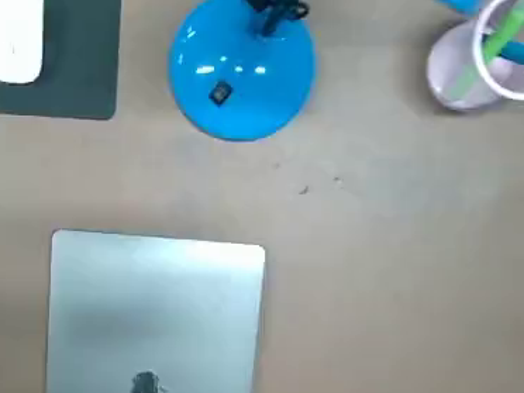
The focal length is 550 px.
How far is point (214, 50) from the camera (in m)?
0.507
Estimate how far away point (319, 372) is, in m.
0.564
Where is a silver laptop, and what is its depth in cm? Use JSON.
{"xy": [152, 316], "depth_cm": 55.5}
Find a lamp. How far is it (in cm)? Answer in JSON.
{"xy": [240, 64], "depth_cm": 50.9}
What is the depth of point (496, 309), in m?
0.554
